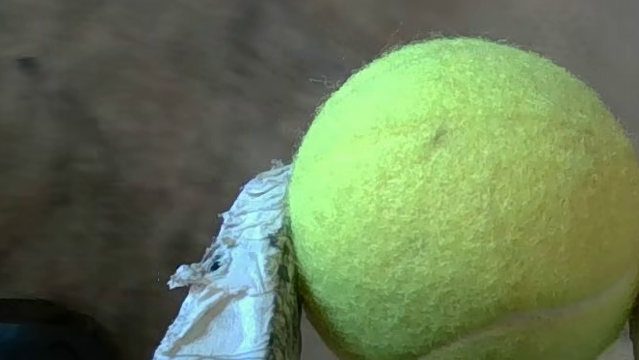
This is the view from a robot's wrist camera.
Camera-to-spot at x=86, y=107 range? (in cm) -> 57.6
Check: the spot at x=281, y=22 nearer than 20cm to camera? (Y/N) -> N
Now find how far the spot at x=173, y=233 is from the spot at x=281, y=22. (in cm) -> 20.4
Checking: how far is the spot at x=106, y=45 from my camera right now? (in cm) -> 57.4
Find the depth of the spot at x=128, y=139. (in cm) -> 56.9
I'd like the distance from the camera to the spot at x=168, y=20. (in cm) -> 56.5
